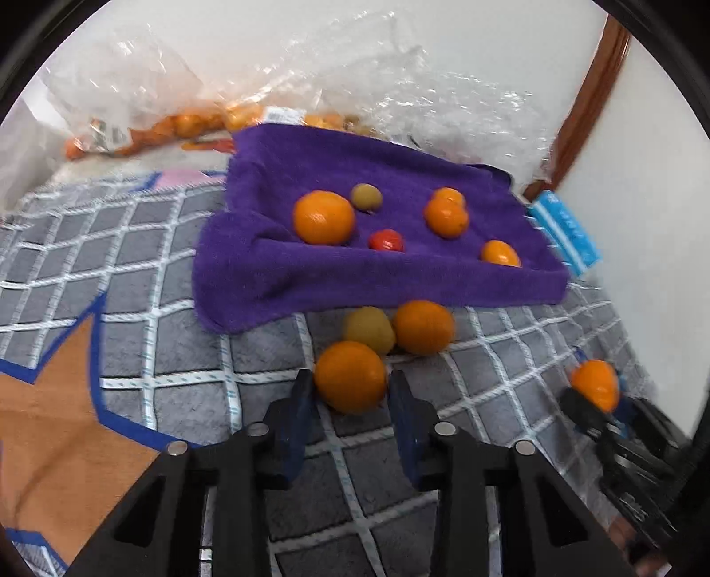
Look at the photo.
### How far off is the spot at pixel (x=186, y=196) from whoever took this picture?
17.5 centimetres

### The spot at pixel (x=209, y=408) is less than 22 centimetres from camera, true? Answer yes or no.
Yes

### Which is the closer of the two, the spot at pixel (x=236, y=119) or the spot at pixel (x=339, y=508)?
The spot at pixel (x=339, y=508)

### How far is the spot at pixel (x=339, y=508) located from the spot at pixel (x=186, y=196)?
22.8 centimetres

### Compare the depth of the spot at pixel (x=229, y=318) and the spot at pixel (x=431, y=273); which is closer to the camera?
The spot at pixel (x=229, y=318)

